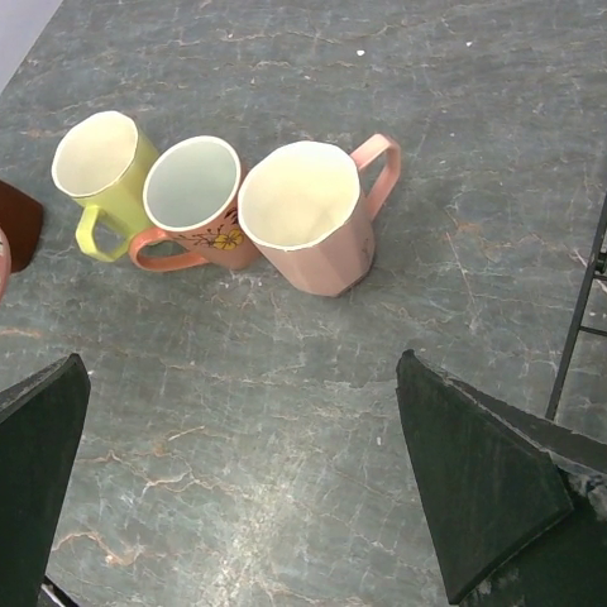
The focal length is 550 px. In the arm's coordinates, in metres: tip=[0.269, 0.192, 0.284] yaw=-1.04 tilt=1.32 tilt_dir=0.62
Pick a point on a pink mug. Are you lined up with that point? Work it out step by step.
Pink mug: at (306, 209)
Going straight down, the gripper lands at: (383, 477)
Error right in the picture ≈ -0.026 m
Error up in the picture ≈ 0.180 m
Picture right, in the arm's axes = (cos(yaw), sin(yaw)) = (cos(-1.04), sin(-1.04)) = (0.506, -0.862)
Picture up, in the arm's axes = (-sin(yaw), cos(yaw)) = (0.862, 0.506)
Move = error right × picture right + error up × picture up = -0.026 × (0.506, -0.862) + 0.180 × (0.862, 0.506) = (0.142, 0.113) m
Goal = tip + move = (0.269, 0.192) + (0.142, 0.113) = (0.411, 0.305) m
Length of the move = √(0.142² + 0.113²) = 0.181 m
Lined up (within 0.02 m)? 0.181 ≥ 0.02, so no
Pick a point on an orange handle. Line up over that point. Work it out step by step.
Orange handle: at (180, 262)
Going straight down, the gripper lands at: (383, 477)
Error right in the picture ≈ -0.149 m
Error up in the picture ≈ 0.180 m
Picture right, in the arm's axes = (cos(yaw), sin(yaw)) = (cos(-1.04), sin(-1.04)) = (0.506, -0.862)
Picture up, in the arm's axes = (-sin(yaw), cos(yaw)) = (0.862, 0.506)
Move = error right × picture right + error up × picture up = -0.149 × (0.506, -0.862) + 0.180 × (0.862, 0.506) = (0.080, 0.220) m
Goal = tip + move = (0.269, 0.192) + (0.080, 0.220) = (0.349, 0.412) m
Length of the move = √(0.080² + 0.220²) = 0.234 m
Lined up to begin with (within 0.02 m)? 0.234 ≥ 0.02, so no
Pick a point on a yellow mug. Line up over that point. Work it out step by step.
Yellow mug: at (105, 152)
Going straight down, the gripper lands at: (383, 477)
Error right in the picture ≈ -0.192 m
Error up in the picture ≈ 0.263 m
Picture right, in the arm's axes = (cos(yaw), sin(yaw)) = (cos(-1.04), sin(-1.04)) = (0.506, -0.862)
Picture up, in the arm's axes = (-sin(yaw), cos(yaw)) = (0.862, 0.506)
Move = error right × picture right + error up × picture up = -0.192 × (0.506, -0.862) + 0.263 × (0.862, 0.506) = (0.130, 0.299) m
Goal = tip + move = (0.269, 0.192) + (0.130, 0.299) = (0.399, 0.491) m
Length of the move = √(0.130² + 0.299²) = 0.326 m
Lined up to begin with (within 0.02 m)? 0.326 ≥ 0.02, so no
